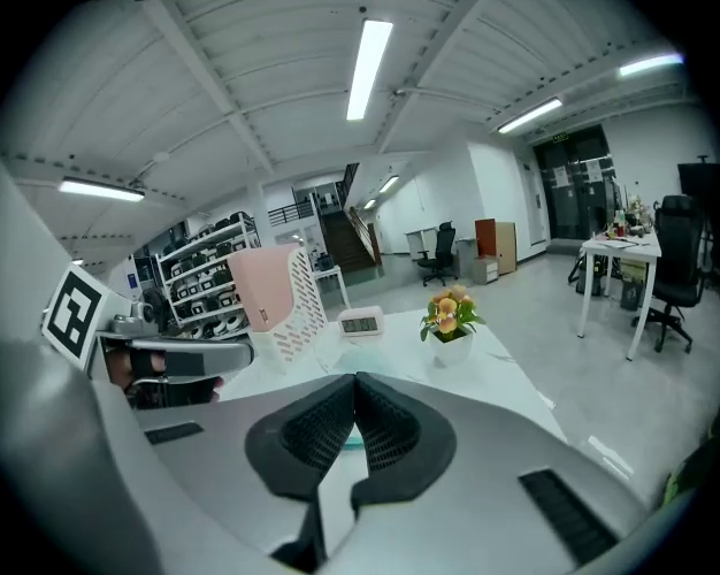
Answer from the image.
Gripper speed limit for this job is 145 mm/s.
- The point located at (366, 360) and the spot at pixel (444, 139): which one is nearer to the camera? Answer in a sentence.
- The point located at (366, 360) is closer.
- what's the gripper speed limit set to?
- 145 mm/s
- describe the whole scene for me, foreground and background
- A gripper with black ribbed fingertips is over a white table holding a pink and white perforated holder, a small digital clock and a potted flower arrangement. Another device with a black and white square marker is at the left. Behind is a large room with loaded shelves, a staircase, desks and black office chairs under strip lights.
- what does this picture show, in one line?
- A wide-angle view from a gripper facing a white table with a few small items on it, in a bright open office or workshop.
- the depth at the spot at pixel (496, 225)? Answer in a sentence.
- I'd say 2.3m.
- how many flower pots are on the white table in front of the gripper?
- Just one
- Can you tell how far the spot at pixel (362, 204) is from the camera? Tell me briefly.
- Estimated at 4.8m.
